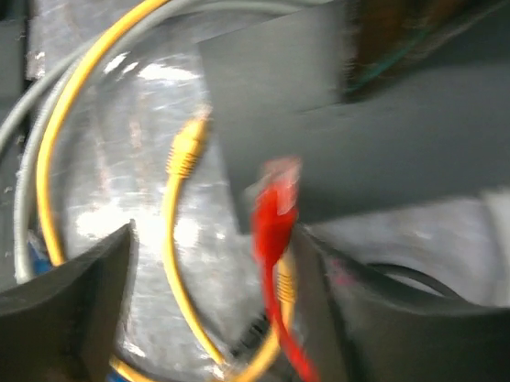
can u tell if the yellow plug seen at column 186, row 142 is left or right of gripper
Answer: left
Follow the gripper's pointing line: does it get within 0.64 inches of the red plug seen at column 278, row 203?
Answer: no
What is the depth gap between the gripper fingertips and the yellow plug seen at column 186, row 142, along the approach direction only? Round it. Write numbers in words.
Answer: three inches
